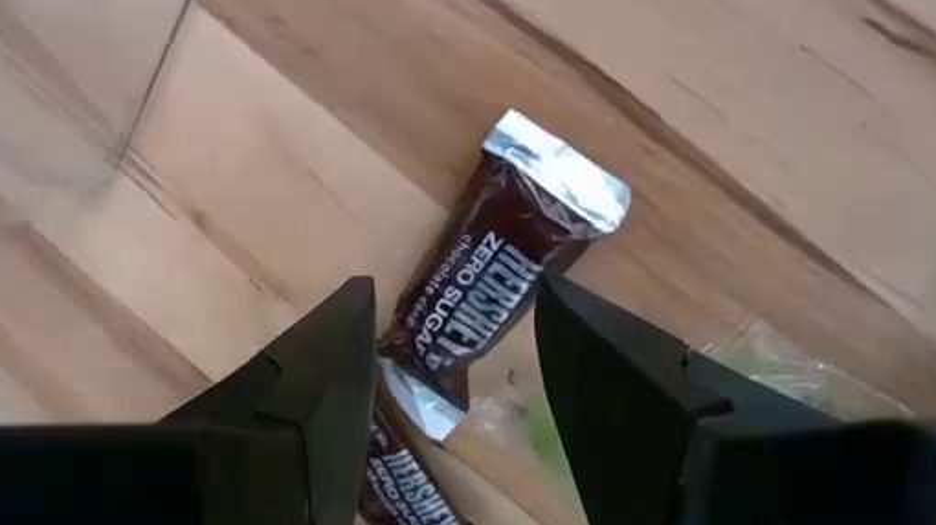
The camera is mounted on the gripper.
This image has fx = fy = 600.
[request] How close are the fingertips to the dark mini bar @ (505, 289), distance-wise?
[reply] I estimate 1.7cm.
